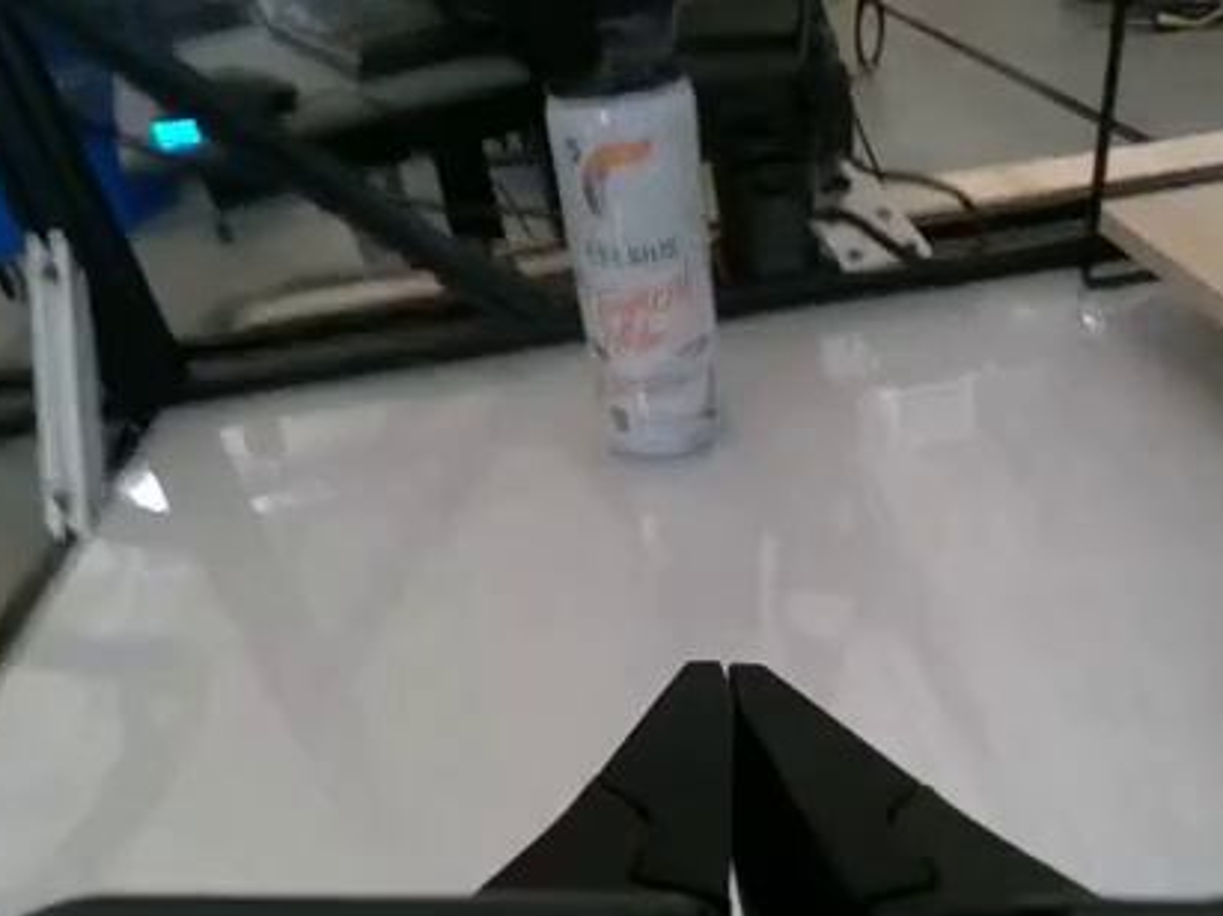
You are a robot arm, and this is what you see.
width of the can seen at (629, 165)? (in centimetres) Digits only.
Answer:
5.3
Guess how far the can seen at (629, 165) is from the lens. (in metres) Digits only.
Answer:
0.354
